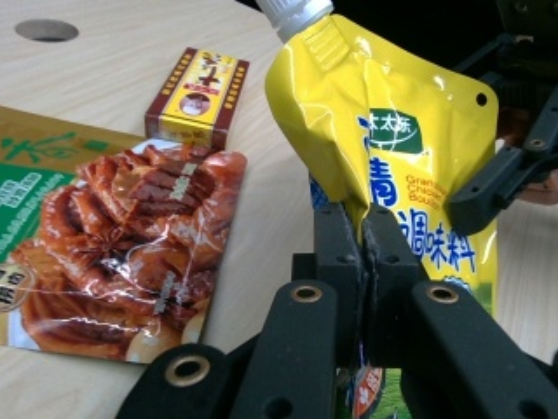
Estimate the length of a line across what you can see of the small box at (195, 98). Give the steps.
Real size ≈ 5.6 cm
Edges: (163, 88), (233, 110)
Size in the image = √((233 − 163)² + (110 − 88)²) = 73 px
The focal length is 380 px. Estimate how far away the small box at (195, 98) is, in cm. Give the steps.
Distance = focal length × real size ÷ size in the image = 380 × 5.6 ÷ 73 = 29.2 cm
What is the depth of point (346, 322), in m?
0.08
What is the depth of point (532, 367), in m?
0.05
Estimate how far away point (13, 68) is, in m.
0.29
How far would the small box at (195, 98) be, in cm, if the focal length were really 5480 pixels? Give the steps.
Distance = focal length × real size ÷ size in the image = 5480 × 5.6 ÷ 73 = 420.4 cm
